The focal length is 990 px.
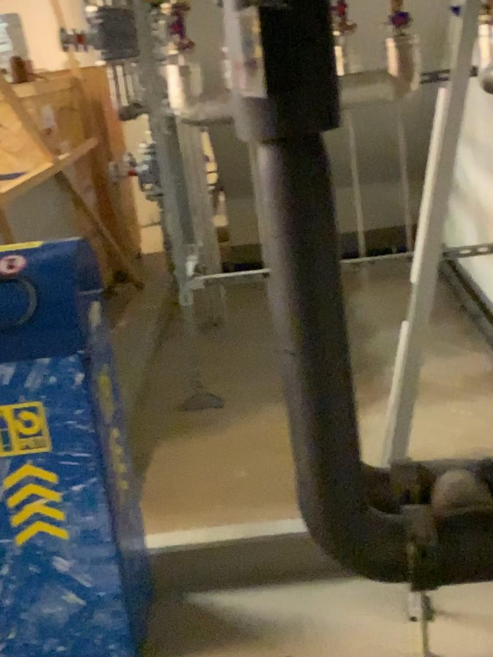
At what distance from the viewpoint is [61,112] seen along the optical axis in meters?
4.74

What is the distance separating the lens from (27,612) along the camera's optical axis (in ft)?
8.26

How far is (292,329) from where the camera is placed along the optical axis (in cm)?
208

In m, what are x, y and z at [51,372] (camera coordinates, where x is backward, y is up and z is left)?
(-2.34, -0.10, 0.45)

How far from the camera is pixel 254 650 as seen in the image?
2552mm

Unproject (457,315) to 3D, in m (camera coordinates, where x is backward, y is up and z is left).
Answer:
(-4.77, 0.06, -1.02)

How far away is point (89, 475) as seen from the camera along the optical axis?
7.88ft

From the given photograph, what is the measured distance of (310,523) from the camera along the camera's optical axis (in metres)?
2.25

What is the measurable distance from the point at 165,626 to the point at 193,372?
2.10 meters

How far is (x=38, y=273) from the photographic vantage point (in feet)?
7.69

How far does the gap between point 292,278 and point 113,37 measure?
226 centimetres

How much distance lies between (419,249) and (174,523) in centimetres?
117

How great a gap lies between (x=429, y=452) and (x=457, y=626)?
106 centimetres

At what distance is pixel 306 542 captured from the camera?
9.35ft

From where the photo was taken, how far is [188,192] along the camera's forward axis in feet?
13.4

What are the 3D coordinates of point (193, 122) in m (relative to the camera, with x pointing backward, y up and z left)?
(-4.02, 0.83, 0.21)
